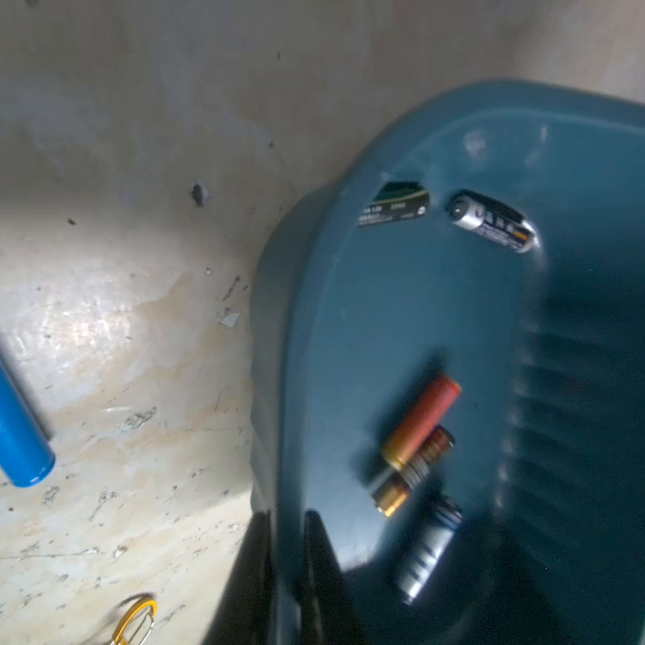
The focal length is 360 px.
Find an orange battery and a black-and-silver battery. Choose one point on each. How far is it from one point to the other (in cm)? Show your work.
Orange battery: at (442, 393), depth ≈ 15.1 cm
Black-and-silver battery: at (442, 522), depth ≈ 17.4 cm
Difference in the image plane ≈ 6.3 cm
Depth difference = 17.4 - 15.1 = 2.3 cm
Distance = √(difference in the image plane² + depth difference²) = √(6.3² + 2.3²) = 6.7 cm
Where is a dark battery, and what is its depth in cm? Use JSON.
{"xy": [402, 200], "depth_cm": 11.2}
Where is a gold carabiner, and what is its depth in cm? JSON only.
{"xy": [144, 603], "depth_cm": 21.2}
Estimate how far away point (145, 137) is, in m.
0.096
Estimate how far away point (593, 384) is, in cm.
14.1
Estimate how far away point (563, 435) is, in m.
0.156
